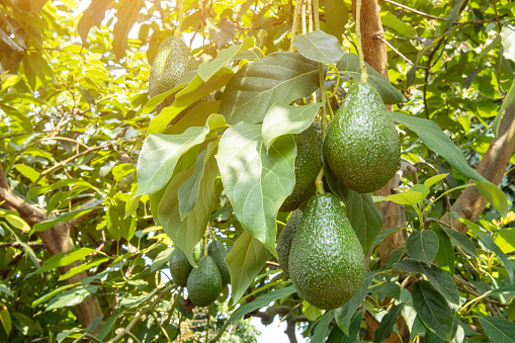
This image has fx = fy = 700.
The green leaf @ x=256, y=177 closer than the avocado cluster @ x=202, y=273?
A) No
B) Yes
B
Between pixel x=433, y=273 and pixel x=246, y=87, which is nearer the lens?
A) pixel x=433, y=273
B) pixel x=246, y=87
B
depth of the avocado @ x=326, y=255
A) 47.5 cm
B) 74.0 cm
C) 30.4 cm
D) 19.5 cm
B
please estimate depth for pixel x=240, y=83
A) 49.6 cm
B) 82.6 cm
B
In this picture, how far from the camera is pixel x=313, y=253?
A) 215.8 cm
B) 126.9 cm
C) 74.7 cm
C
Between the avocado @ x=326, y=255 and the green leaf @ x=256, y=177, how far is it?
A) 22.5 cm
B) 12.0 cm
B
